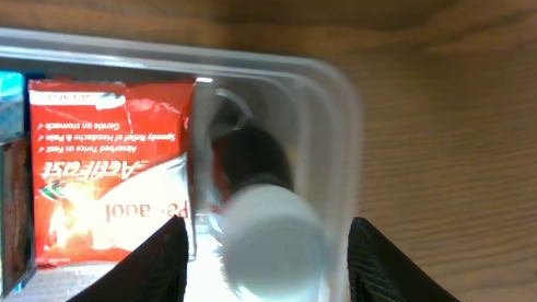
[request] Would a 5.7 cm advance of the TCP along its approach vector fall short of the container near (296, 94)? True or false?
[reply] True
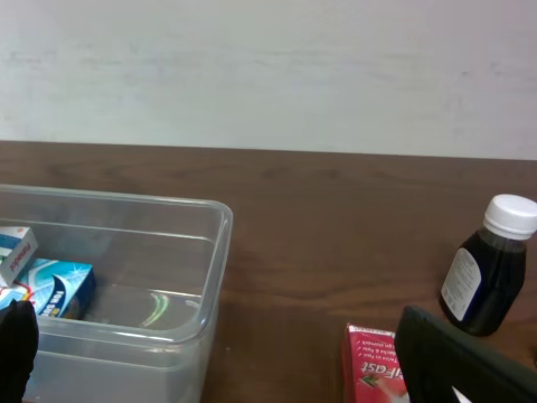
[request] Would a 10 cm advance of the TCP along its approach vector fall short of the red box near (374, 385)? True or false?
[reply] False
